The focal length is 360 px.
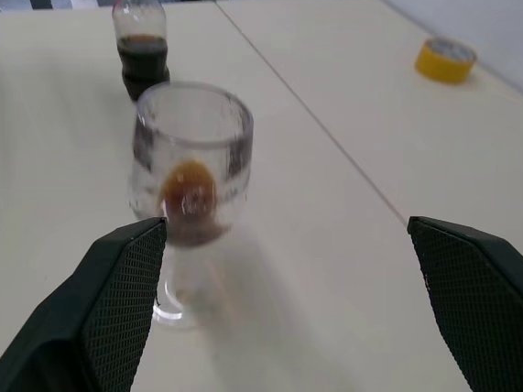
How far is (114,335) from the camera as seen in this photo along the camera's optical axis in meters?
0.065

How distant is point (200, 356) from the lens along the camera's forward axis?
0.258m

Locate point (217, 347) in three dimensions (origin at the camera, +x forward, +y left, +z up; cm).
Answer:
(26.3, 3.2, -11.0)

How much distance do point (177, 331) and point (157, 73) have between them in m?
0.287

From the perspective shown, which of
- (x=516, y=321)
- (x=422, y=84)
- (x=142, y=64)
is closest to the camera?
(x=516, y=321)

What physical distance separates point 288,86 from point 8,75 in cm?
36.7

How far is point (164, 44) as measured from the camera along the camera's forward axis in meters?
0.399

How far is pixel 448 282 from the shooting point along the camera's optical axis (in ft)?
0.280

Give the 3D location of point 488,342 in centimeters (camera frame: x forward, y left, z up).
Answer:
(7.1, -4.4, -2.8)

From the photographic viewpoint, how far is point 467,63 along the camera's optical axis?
0.556 m

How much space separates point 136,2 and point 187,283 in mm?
293

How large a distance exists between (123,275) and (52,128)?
1.302ft

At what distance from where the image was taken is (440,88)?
1.857 ft

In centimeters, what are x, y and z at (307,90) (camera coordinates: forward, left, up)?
(51.1, -6.4, 14.9)

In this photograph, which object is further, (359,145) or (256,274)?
(359,145)

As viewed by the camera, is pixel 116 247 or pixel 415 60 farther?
pixel 415 60

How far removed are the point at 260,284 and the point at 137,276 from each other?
232mm

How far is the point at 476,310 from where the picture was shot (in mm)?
75

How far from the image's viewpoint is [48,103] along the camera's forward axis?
1.391ft

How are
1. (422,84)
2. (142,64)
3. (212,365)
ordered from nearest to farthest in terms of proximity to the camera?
(212,365), (142,64), (422,84)

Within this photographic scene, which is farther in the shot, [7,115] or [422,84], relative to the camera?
[422,84]

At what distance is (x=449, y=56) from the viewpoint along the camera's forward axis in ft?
1.850
